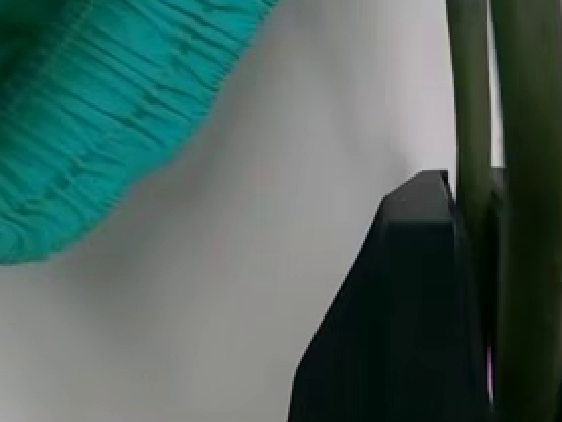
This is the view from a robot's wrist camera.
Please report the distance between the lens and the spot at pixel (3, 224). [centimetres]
10.3 centimetres
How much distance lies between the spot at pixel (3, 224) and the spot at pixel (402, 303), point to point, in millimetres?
57 millimetres
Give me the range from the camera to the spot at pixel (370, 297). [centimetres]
6.8 centimetres
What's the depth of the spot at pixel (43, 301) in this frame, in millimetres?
118 millimetres
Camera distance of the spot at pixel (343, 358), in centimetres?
6.5 centimetres
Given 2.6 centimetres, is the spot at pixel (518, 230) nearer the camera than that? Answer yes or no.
no
